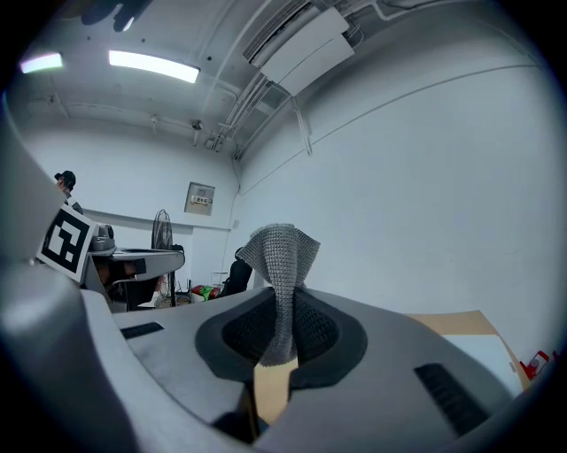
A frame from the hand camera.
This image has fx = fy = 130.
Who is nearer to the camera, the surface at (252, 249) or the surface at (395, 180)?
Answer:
The surface at (252, 249) is the nearer one.
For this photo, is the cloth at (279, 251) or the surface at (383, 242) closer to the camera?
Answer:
The cloth at (279, 251) is closest.
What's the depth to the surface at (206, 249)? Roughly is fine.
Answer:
That's 2.04m.
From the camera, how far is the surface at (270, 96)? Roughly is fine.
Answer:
1.59m from the camera.
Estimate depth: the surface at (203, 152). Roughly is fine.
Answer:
Approximately 2.15m.
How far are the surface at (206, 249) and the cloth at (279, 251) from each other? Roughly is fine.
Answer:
Estimated: 2.37m.
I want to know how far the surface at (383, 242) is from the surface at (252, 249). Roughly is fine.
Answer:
The distance is about 0.80m.
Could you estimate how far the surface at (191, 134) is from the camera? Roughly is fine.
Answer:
1.90m.
